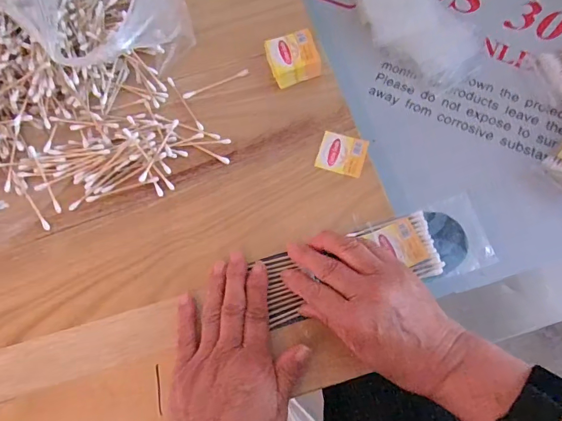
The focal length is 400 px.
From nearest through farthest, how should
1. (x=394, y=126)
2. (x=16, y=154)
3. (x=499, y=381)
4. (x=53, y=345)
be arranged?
(x=499, y=381) < (x=53, y=345) < (x=16, y=154) < (x=394, y=126)

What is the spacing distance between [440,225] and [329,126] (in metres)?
0.14

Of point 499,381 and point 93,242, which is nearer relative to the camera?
point 499,381

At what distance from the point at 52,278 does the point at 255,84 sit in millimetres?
265

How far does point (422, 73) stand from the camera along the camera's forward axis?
0.45 meters

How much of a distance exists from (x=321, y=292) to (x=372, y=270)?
0.04m

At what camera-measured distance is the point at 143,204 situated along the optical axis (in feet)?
1.23

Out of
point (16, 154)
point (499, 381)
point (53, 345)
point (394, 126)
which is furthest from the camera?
point (394, 126)

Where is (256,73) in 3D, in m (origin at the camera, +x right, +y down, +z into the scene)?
(-0.025, -0.140, 0.411)

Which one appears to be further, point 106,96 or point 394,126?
point 394,126

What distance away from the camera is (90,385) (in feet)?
1.08

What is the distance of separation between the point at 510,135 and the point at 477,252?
0.548 ft

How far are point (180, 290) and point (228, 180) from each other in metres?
0.11

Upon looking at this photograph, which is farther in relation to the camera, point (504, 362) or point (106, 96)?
point (106, 96)

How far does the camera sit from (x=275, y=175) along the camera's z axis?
377 millimetres

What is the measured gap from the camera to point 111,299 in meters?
0.35

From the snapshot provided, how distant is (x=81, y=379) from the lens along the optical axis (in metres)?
0.33

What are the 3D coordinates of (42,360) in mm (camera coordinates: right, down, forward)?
(-199, 125, 336)

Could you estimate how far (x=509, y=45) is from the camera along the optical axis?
46.6 centimetres

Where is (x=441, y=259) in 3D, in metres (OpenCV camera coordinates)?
(0.137, 0.042, 0.343)

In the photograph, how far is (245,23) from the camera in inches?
16.64

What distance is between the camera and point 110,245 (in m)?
0.37

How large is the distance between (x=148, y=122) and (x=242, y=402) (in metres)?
0.26
